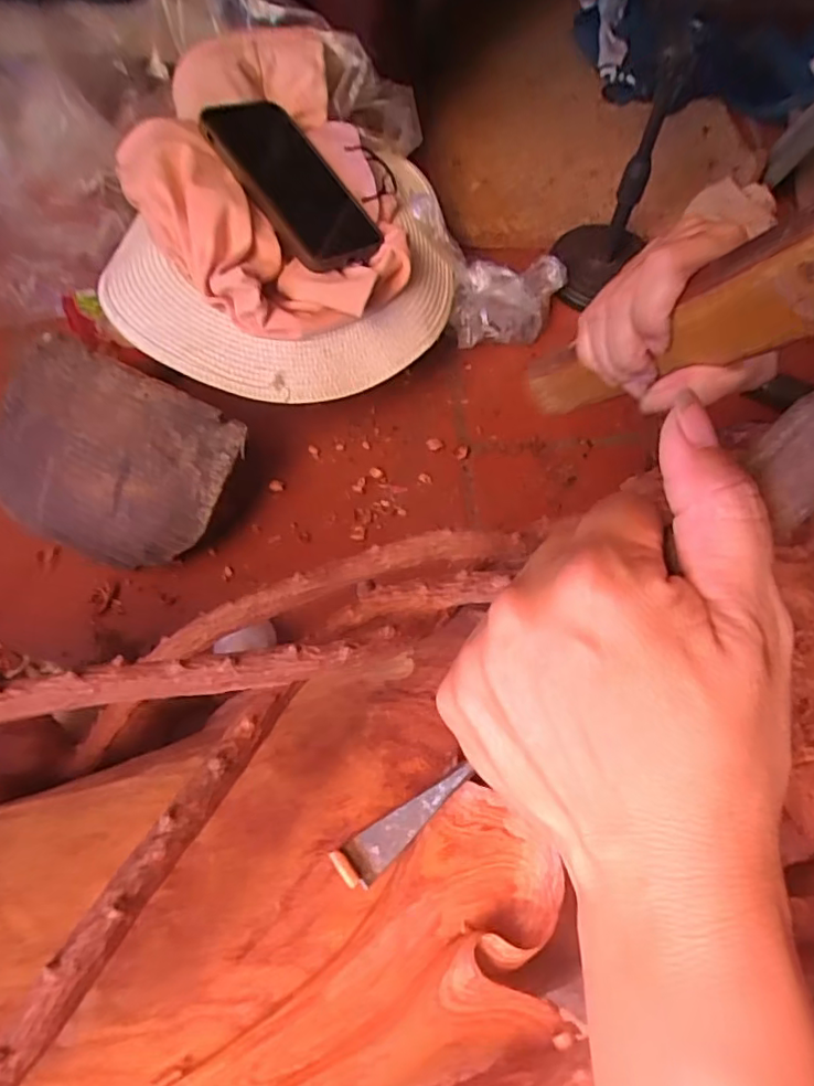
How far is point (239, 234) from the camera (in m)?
0.483
